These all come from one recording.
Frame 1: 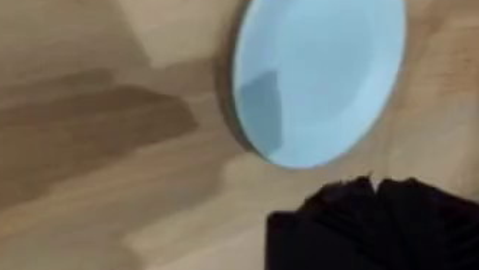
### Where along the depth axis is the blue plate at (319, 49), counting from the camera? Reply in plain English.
Its depth is about 26.4 centimeters.

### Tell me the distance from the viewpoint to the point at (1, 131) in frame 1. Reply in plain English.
Maybe 18.9 centimeters.

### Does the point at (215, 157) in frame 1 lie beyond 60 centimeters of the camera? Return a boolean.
false

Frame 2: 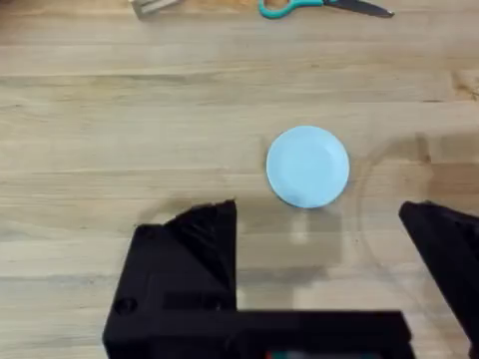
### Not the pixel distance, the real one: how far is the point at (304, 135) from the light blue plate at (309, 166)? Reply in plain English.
Just about 4.4 centimeters.

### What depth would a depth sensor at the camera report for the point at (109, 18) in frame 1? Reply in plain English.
19.9 centimeters from the camera.

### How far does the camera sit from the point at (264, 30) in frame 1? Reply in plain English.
I'd estimate 23.7 centimeters.

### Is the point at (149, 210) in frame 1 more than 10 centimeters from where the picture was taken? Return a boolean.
true

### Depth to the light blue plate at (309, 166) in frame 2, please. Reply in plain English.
Maybe 50.5 centimeters.

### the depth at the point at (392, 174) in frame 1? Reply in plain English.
The point at (392, 174) in frame 1 sits about 34.7 centimeters away.

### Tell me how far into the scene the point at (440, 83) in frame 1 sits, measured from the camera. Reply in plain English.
34.5 centimeters, roughly.

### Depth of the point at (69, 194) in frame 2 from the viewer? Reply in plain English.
Somewhere near 49.4 centimeters.

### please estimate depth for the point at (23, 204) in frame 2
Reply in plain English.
It's about 49.0 centimeters away.

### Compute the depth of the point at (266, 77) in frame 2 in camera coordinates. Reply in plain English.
Looks like 52.4 centimeters.

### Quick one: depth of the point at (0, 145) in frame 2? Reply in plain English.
It's 49.9 centimeters away.

